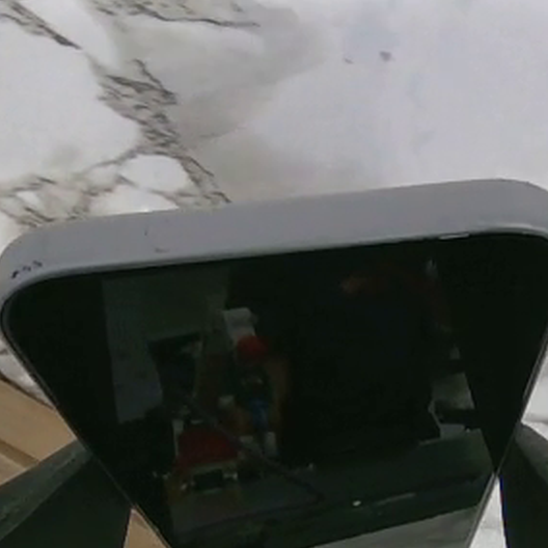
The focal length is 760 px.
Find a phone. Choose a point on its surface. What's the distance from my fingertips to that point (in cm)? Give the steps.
Where the fingertips would meet: at (318, 440), depth ≈ 14.9 cm
Phone: at (296, 375), depth ≈ 10.7 cm
Ahead = object depth - fingertip depth = 10.7 - 14.9 = -4.2 cm
Right of the fingertips ≈ -0.1 cm
Down from the fingertips ≈ -1.4 cm
Total distance = sqrt(ahead^2 + right^2 + down^2) = sqrt((-4.2)^2 + (-0.1)^2 + (-1.4)^2) = 4.4 cm
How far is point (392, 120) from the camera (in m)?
0.191
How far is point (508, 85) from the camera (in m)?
0.187
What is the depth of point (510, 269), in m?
0.090
